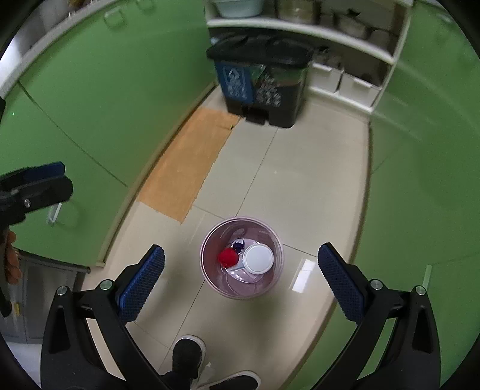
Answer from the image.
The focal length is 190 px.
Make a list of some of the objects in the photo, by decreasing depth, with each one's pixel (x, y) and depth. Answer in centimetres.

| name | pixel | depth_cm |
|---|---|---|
| white shelf | [335, 96] | 76.7 |
| white storage box | [326, 77] | 70.7 |
| white storage box | [364, 93] | 65.5 |
| dark purple object | [238, 247] | 59.7 |
| black trash bin | [261, 78] | 59.2 |
| red ball | [228, 257] | 57.0 |
| white round lid | [258, 259] | 54.3 |
| pink plastic bucket | [222, 235] | 52.0 |

